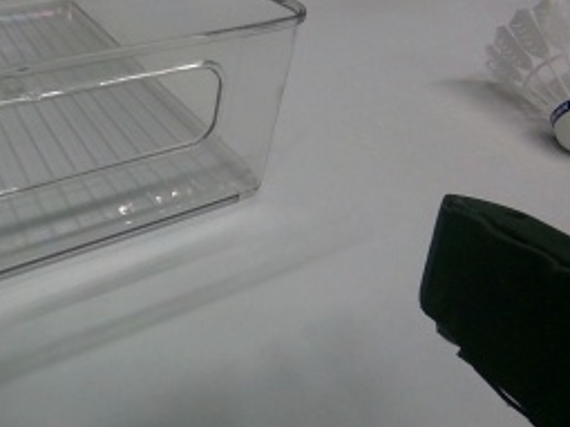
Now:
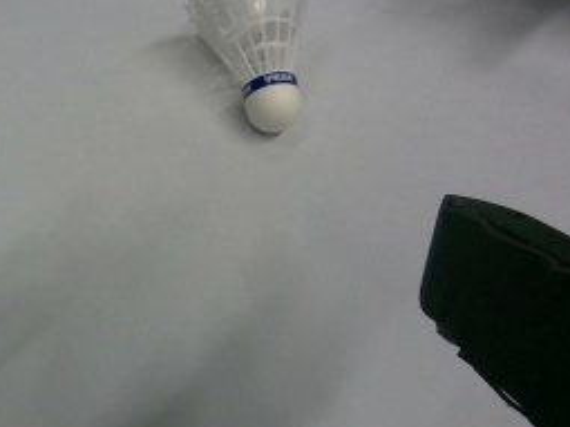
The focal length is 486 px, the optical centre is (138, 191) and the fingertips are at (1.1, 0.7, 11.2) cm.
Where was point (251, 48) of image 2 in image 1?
out of view
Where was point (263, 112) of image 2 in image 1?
out of view
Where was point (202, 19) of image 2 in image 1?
[510, 52]
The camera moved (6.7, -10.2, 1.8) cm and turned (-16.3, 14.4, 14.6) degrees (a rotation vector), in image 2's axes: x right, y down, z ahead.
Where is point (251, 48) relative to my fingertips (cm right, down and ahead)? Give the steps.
Match in image 1: out of view, so can't triangulate
Depth ≈ 22.3 cm
Right of the camera = (x - centre x) · depth / focal length = (251 - 138) · 22.3 / 486 = 5.2 cm
Down from the camera = (y - centre y) · depth / focal length = (48 - 191) · 22.3 / 486 = -6.6 cm
Offset = (right, down, depth) - fingertips = (5.2, -6.6, 22.3) - (1.1, 0.7, 11.2) = (4.1, -7.3, 11.1) cm
If I closed now, would that point be between the fingertips? no
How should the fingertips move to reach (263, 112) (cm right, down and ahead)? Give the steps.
Match in image 1: out of view, so can't triangulate
Depth ≈ 22.1 cm
Right of the camera = (x - centre x) · depth / focal length = (263 - 138) · 22.1 / 486 = 5.7 cm
Down from the camera = (y - centre y) · depth / focal length = (112 - 191) · 22.1 / 486 = -3.6 cm
Offset = (right, down, depth) - fingertips = (5.7, -3.6, 22.1) - (1.1, 0.7, 11.2) = (4.6, -4.3, 10.9) cm
If I closed now, would that point be between the fingertips? no
